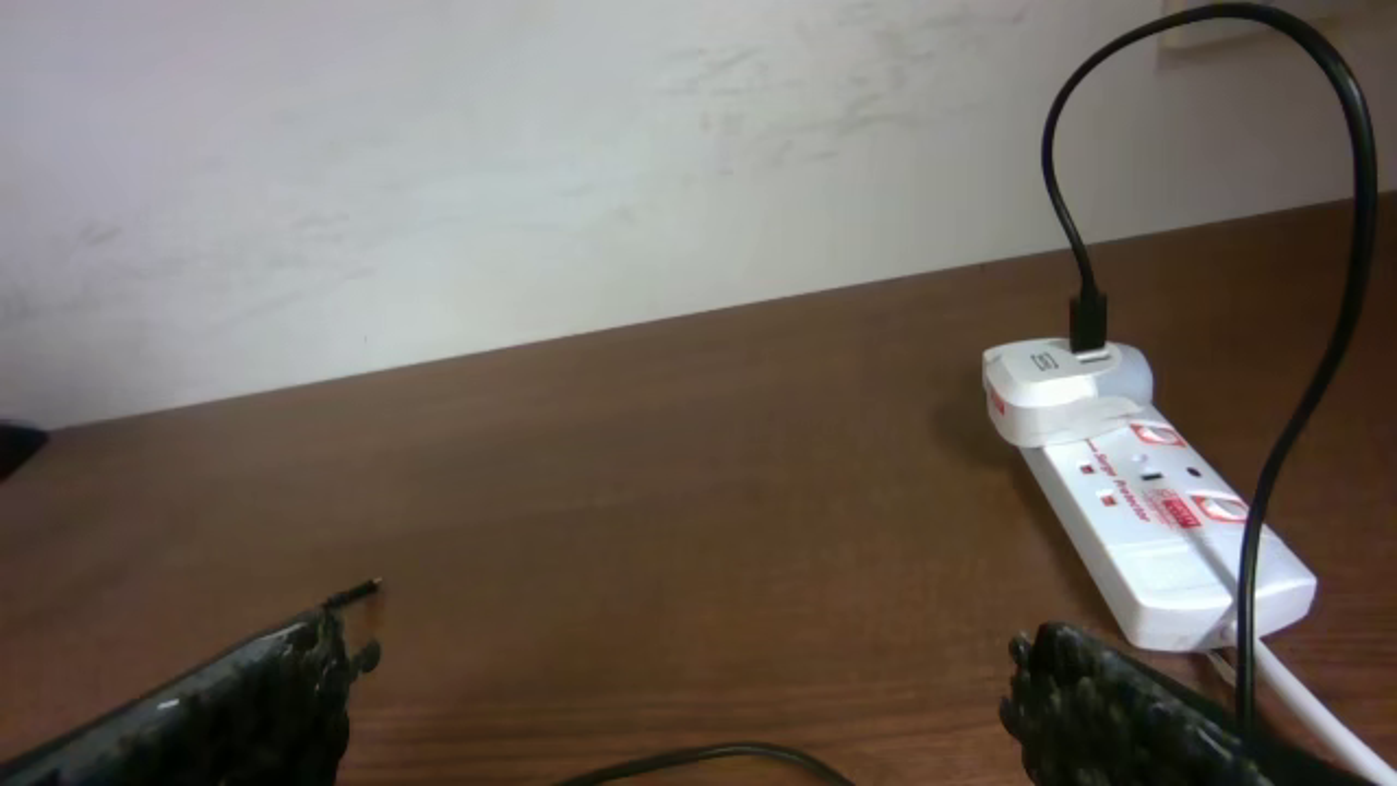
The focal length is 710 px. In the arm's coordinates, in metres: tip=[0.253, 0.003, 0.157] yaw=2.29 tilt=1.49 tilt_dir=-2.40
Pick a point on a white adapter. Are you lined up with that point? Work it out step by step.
White adapter: pixel (1064, 396)
Where the gripper would land if lowered straight down: below the image
Gap right in the image ≈ 0.150 m
Gap up in the image ≈ 0.223 m
Image right, in the arm's axes = (cos(yaw), sin(yaw)) = (cos(2.29), sin(2.29)) = (-0.659, 0.752)
Image up, in the arm's axes = (-sin(yaw), cos(yaw)) = (-0.752, -0.659)
Move = gap right · image right + gap up · image up = 0.150 · (-0.659, 0.752) + 0.223 · (-0.752, -0.659) = (-0.267, -0.034) m
Goal = tip + move = (0.253, 0.003) + (-0.267, -0.034) = (-0.014, -0.031) m
Length of the move = √((-0.267)² + (-0.034)²) = 0.269 m
Lined up (within 0.02 m)? 0.269 ≥ 0.02, so no
